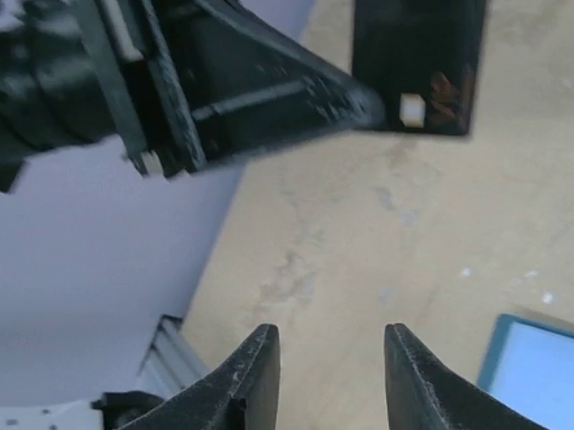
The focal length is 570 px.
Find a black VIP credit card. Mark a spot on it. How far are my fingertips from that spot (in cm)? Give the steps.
Where the fingertips would meet: pixel (330, 334), depth ≈ 15.0 cm
Black VIP credit card: pixel (420, 3), depth ≈ 21.8 cm
Ahead = object depth - fingertip depth = 21.8 - 15.0 = 6.8 cm
Right of the fingertips ≈ 3.4 cm
Down from the fingertips ≈ -12.1 cm
Straight-line distance = √(ahead² + right² + down²) = √(6.8² + 3.4² + (-12.1)²) = 14.3 cm
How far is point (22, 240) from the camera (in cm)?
67.1
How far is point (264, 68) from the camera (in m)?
0.23
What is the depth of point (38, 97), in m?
0.23
